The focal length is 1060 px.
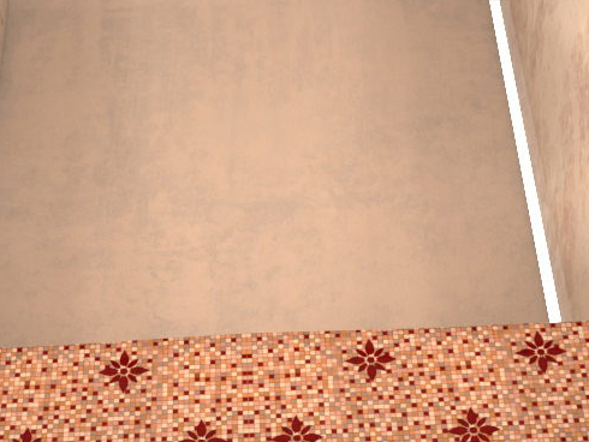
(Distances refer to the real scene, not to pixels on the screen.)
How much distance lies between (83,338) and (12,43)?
287 centimetres

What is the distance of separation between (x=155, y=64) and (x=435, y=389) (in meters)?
5.65

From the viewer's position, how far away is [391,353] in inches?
139

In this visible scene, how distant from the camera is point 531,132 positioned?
25.8 feet

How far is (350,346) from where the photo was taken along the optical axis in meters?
3.55

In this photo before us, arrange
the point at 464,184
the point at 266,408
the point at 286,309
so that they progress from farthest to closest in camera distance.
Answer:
the point at 464,184
the point at 286,309
the point at 266,408

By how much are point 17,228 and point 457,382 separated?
489 cm

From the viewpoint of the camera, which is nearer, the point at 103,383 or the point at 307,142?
the point at 103,383

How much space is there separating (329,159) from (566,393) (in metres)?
4.69

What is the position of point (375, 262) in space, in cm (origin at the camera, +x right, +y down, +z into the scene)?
(56, 29, 740)

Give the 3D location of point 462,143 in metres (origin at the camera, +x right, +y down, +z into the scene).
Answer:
(1.24, -0.56, 8.03)

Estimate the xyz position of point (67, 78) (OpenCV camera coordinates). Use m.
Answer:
(-1.77, -1.09, 8.50)

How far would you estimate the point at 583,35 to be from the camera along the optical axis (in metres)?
6.57

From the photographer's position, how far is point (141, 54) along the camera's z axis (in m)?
8.64

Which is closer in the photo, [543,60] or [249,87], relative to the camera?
[543,60]

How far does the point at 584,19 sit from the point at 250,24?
309 cm

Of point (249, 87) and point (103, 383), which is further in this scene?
point (249, 87)

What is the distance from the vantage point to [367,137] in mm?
8084

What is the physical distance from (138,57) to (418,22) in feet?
7.34

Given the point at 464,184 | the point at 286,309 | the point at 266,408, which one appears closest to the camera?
the point at 266,408

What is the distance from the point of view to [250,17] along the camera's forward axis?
29.1 ft

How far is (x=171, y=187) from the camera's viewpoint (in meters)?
7.83

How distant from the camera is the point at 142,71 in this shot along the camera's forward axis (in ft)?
28.0
